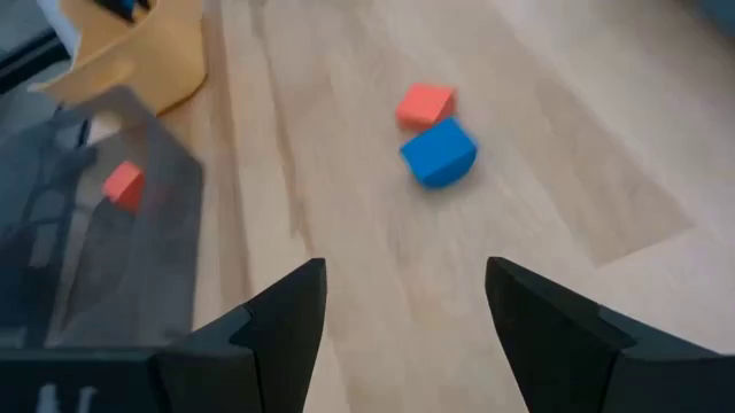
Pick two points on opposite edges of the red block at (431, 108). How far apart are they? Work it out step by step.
True size: about 3.8 cm
Opposite edges: (396, 108), (454, 108)
Size in the image = 454 - 396 = 58 px
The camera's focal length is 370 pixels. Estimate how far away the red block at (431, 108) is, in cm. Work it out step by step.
Distance = focal length * true size / size in the image = 370 * 3.8 / 58 = 24.2 cm
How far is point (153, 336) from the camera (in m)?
0.21
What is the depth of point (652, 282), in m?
0.17
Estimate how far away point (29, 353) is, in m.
0.04
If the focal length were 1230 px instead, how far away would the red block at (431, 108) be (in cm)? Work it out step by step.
Distance = focal length * true size / size in the image = 1230 * 3.8 / 58 = 80.6 cm
